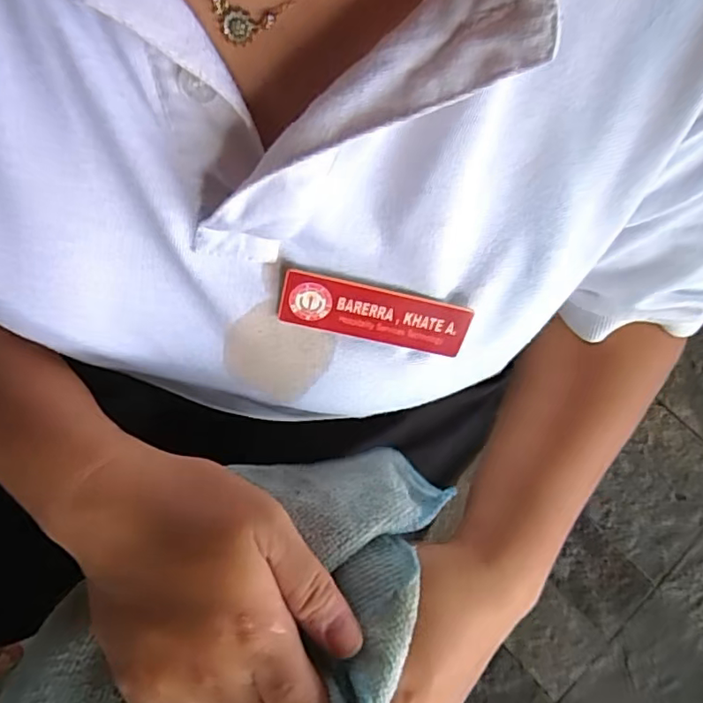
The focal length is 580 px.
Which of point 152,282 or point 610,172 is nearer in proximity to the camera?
point 610,172

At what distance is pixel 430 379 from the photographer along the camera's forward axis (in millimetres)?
238

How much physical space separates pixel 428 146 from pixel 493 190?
0.099 feet

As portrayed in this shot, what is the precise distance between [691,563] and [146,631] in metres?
0.788

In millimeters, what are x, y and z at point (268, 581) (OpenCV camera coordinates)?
(-29, 81, 204)

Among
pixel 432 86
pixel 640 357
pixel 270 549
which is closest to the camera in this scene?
pixel 432 86

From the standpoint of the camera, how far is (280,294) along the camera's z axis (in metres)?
0.208

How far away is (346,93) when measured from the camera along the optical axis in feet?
0.488

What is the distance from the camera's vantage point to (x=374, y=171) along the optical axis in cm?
18.3

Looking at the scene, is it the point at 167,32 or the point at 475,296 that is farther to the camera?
the point at 475,296

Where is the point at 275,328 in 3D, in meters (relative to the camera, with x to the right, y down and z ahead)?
(-0.028, -0.008, 0.216)

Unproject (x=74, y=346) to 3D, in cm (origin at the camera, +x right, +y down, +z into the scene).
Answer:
(-11.2, -0.2, 23.3)

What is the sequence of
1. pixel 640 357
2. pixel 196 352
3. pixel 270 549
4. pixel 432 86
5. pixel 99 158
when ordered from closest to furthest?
pixel 432 86 → pixel 99 158 → pixel 270 549 → pixel 196 352 → pixel 640 357

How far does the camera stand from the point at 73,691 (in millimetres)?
218

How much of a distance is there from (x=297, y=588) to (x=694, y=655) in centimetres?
74.5

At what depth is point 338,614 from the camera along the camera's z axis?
209 mm

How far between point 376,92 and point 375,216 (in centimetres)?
4.8

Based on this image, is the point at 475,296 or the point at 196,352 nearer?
the point at 475,296

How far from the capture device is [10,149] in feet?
0.573

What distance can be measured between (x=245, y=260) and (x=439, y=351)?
79mm

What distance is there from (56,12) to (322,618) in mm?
204

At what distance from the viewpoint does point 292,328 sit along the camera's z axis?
21.5 centimetres

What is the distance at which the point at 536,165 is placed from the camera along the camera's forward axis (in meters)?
0.183
